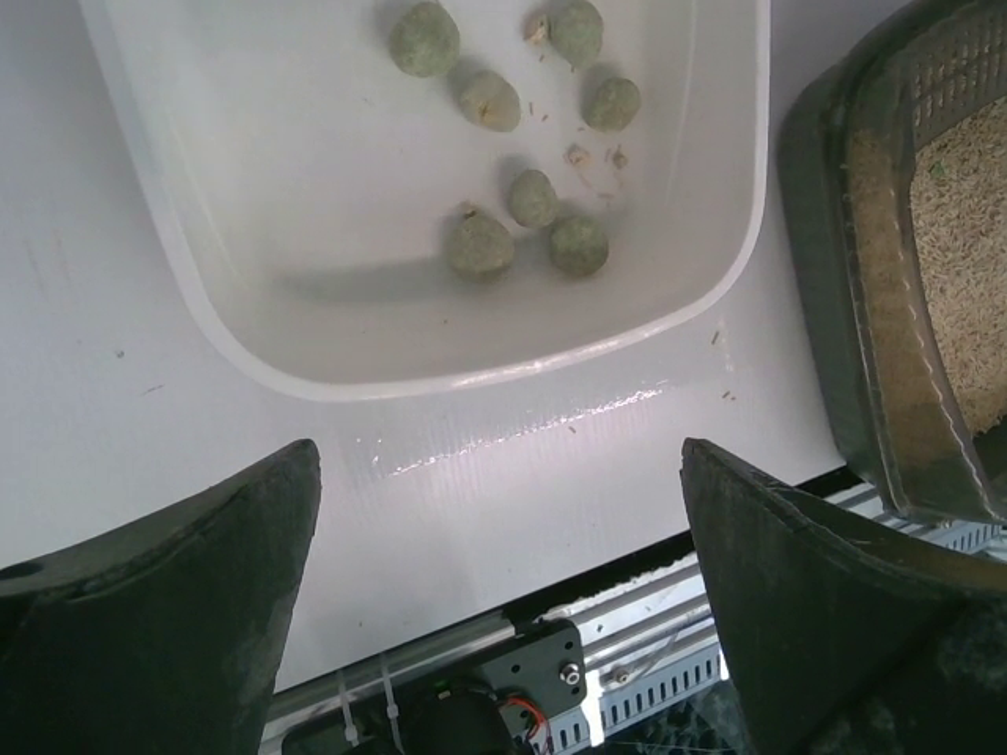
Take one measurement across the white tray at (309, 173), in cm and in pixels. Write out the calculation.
Actual size ≈ 27.2 cm
Edge pixels: (148, 199), (762, 199)
Size in the image = 762 - 148 = 614 px
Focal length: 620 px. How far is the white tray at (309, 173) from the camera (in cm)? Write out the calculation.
Depth = focal length × actual size / size in the image = 620 × 27.2 / 614 = 27.5 cm
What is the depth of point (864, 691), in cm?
7.4
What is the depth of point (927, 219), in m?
0.446
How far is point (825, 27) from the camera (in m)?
0.394
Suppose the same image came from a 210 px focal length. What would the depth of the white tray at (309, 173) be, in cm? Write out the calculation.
Depth = focal length × actual size / size in the image = 210 × 27.2 / 614 = 9.3 cm
